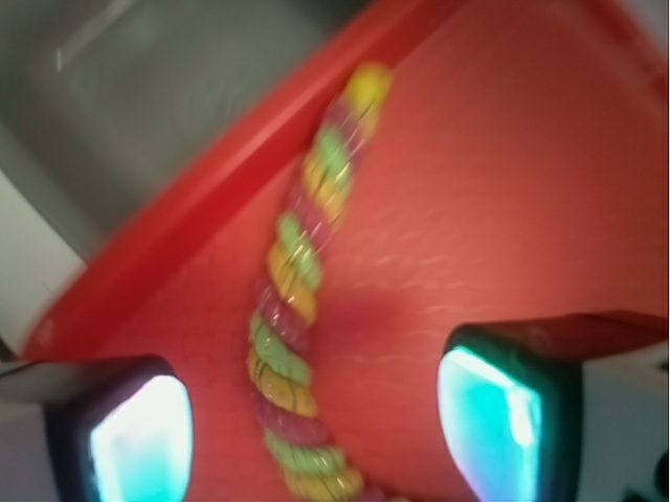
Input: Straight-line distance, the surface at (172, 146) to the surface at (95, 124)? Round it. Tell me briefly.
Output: Roughly 3 centimetres in a straight line.
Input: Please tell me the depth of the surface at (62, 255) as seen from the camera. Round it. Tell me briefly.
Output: Close to 11 centimetres.
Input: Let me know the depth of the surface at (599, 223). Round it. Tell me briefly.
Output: Roughly 12 centimetres from the viewpoint.
